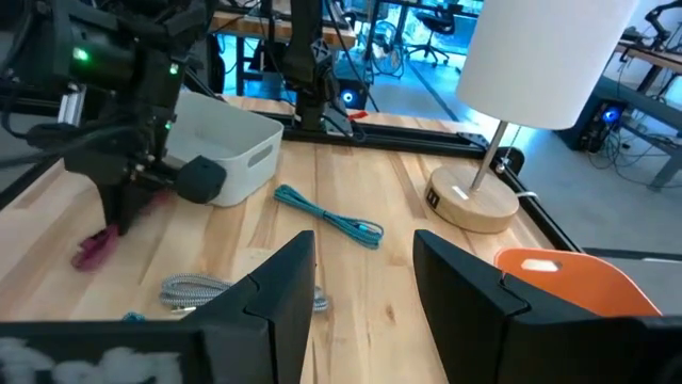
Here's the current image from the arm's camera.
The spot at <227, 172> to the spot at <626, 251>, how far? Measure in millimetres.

I'd say 2439 mm.

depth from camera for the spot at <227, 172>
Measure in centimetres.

I'd say 43.3 cm.

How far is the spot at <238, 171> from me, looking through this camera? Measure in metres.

About 0.439 m.

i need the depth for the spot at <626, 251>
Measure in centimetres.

I'd say 201.1 cm.

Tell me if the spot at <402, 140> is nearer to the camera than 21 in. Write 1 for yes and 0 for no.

0

